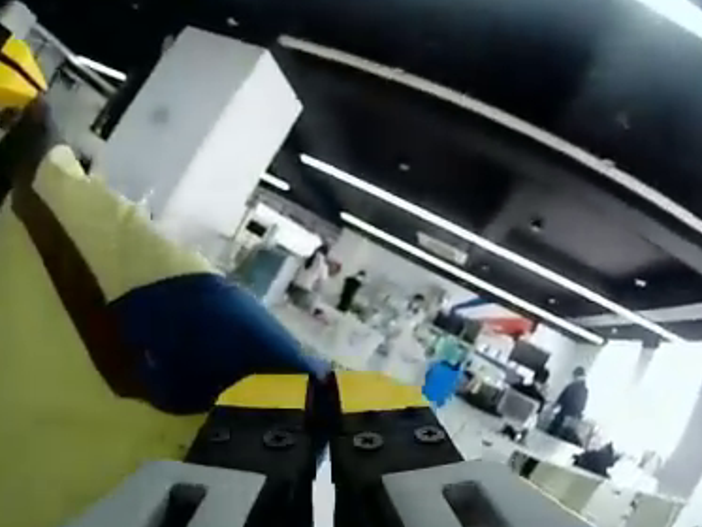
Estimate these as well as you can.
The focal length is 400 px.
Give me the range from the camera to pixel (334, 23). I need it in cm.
261.4 centimetres
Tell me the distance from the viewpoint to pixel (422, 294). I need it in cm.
579.8 centimetres
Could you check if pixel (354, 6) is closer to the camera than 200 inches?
yes
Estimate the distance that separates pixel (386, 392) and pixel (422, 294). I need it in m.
5.807 metres
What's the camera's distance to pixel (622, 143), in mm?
2353 millimetres
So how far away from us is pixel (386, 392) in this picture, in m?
0.101 metres
